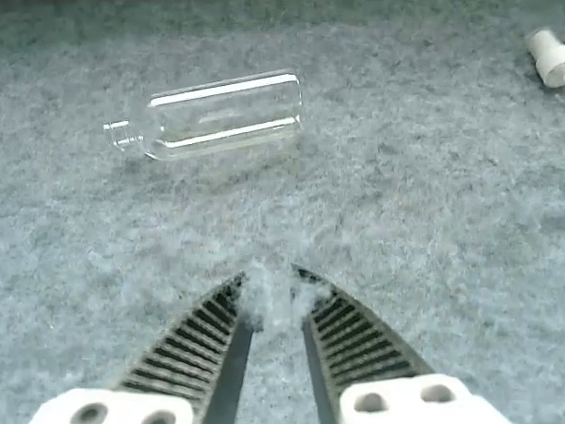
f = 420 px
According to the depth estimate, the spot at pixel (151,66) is 11.7 inches from the camera.
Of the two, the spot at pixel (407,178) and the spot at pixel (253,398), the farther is the spot at pixel (407,178).
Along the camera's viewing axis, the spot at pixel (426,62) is 11.4 inches out.
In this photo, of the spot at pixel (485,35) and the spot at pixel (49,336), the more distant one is the spot at pixel (485,35).
